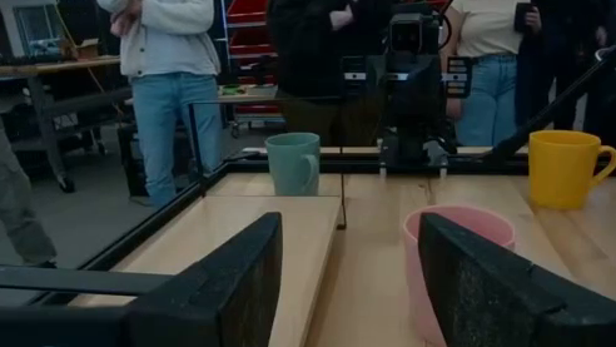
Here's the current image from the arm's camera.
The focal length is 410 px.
Question: camera to pixel column 58, row 188 distance pls
Use a full sentence.
Answer: The range from the camera to pixel column 58, row 188 is 311 cm.

Question: Depth comparison between pixel column 382, row 248 and pixel column 83, row 227: which is farther? Use a full sentence.
Answer: In this photo, of pixel column 382, row 248 and pixel column 83, row 227, the more distant one is pixel column 83, row 227.

Question: Pixel column 48, row 43 is how far from the camera? Use a full sentence.
Answer: The image puts pixel column 48, row 43 at a depth of 430 cm.

Question: What's the distance from my viewpoint to pixel column 55, row 132? Use a full sentence.
Answer: As far as I can tell, pixel column 55, row 132 is 329 cm from the camera.

Question: Work out how far pixel column 58, row 188 is from pixel column 348, row 189. Use a full sentence.
Answer: The 3D distance between pixel column 58, row 188 and pixel column 348, row 189 comes to 313 cm.

Question: Judging from the image, how far is pixel column 83, row 227 from pixel column 382, row 248? Use a full sentence.
Answer: distance from pixel column 83, row 227 to pixel column 382, row 248 is roughly 239 cm

